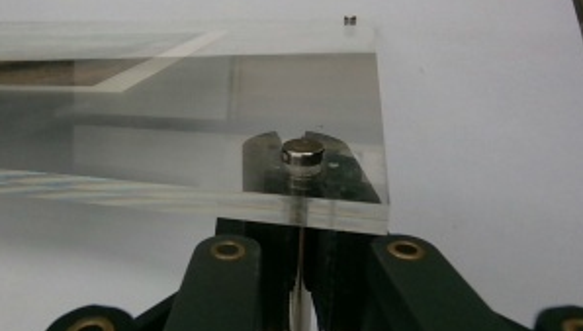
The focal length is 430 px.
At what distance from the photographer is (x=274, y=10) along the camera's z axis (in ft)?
1.02

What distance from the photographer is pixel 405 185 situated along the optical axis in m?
0.19

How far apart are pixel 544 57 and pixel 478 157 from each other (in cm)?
10.0

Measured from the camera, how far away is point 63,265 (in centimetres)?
16.5

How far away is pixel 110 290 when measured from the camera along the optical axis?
15.7cm

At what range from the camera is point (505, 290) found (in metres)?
0.15

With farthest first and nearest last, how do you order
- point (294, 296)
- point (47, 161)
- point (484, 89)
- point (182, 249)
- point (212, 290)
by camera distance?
point (484, 89), point (47, 161), point (182, 249), point (294, 296), point (212, 290)

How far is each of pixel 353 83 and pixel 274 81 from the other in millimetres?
44

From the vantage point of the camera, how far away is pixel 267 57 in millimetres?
264

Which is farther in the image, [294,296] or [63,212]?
[63,212]

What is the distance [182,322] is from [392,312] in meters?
0.03

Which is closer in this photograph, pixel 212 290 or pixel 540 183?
pixel 212 290

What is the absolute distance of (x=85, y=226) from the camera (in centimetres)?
17.9

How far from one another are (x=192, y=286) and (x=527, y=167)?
177mm

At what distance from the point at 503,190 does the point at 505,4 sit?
0.17 meters

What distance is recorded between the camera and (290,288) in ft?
0.27

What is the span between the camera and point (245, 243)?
73mm

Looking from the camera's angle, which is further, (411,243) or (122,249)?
(122,249)

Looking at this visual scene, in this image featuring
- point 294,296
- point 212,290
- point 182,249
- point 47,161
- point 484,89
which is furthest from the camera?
point 484,89

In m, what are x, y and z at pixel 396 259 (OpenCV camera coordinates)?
(0.017, 0.015, 0.071)

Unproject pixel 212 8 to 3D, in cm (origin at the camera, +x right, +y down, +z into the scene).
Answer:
(-6.1, -12.1, 32.1)

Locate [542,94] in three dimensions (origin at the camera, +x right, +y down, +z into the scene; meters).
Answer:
(0.129, -0.036, 0.229)

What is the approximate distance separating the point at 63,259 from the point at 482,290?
6.28 inches
